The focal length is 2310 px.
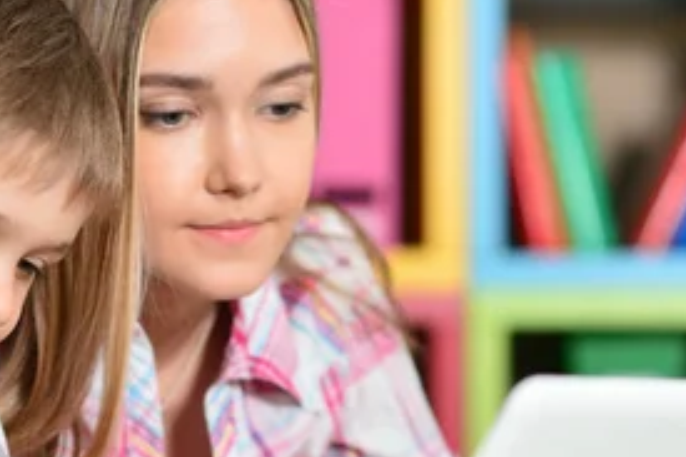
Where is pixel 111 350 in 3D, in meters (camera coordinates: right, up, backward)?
(-0.16, -0.09, -1.62)

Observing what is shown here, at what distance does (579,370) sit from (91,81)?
1598 millimetres

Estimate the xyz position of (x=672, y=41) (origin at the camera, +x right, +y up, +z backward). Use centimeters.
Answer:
(43, 25, -308)

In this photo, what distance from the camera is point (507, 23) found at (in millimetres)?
3079

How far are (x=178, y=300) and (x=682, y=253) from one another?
1140mm

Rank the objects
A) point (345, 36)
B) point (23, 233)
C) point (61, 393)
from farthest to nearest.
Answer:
point (345, 36) > point (61, 393) > point (23, 233)

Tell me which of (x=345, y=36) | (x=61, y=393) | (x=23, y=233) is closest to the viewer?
(x=23, y=233)

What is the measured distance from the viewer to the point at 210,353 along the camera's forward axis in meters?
1.83

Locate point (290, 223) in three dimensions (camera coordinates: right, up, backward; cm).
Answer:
(-4, 0, -172)

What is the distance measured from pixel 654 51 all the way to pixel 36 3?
1871 mm

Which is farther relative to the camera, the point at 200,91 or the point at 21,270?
the point at 200,91

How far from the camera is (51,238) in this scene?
123cm

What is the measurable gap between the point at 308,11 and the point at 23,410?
36 centimetres

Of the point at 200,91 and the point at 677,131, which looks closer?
the point at 200,91

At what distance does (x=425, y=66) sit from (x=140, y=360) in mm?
1101

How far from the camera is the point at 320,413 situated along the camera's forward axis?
184 centimetres

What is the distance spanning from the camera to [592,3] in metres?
3.08

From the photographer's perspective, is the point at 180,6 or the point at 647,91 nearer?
the point at 180,6

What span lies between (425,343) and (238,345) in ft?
3.24

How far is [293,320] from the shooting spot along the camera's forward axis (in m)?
1.86

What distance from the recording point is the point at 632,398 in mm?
907

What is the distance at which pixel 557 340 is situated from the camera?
2902 mm

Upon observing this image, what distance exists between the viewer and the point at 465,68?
275cm
